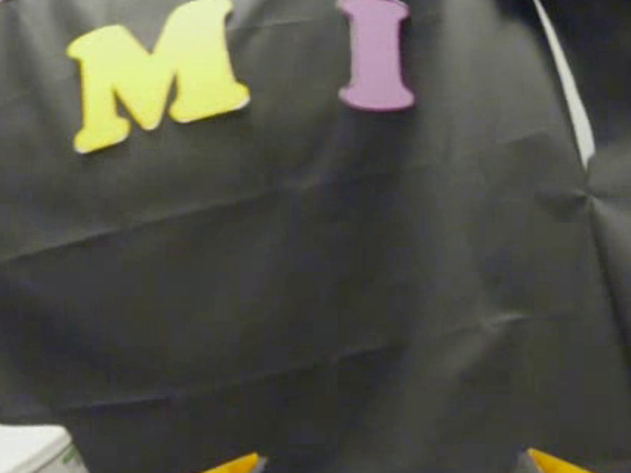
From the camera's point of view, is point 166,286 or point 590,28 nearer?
point 590,28

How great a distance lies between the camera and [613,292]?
850 millimetres

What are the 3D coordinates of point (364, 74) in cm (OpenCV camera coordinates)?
(9.3, -39.8, 100.4)

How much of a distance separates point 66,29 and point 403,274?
3.499ft

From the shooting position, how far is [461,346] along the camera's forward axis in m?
0.974

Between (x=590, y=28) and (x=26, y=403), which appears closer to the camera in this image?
(x=590, y=28)

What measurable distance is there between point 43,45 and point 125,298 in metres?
0.753

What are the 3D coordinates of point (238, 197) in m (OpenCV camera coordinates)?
(-0.157, -0.091, 0.997)

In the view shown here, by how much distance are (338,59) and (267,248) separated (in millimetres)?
484

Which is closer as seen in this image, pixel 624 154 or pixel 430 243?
pixel 624 154

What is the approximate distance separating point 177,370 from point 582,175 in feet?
3.142

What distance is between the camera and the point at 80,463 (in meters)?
0.544

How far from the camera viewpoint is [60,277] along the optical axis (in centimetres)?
99.4

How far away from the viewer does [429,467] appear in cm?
95.5

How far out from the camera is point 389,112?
1007 millimetres

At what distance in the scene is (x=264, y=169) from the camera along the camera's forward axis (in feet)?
3.276

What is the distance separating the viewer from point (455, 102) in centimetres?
100.2

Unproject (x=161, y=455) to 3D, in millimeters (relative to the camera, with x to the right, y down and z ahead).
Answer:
(-366, 546, 970)

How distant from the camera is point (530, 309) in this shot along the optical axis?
943mm

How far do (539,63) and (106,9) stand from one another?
102.0 centimetres

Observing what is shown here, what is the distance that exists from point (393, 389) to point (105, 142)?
0.873 meters
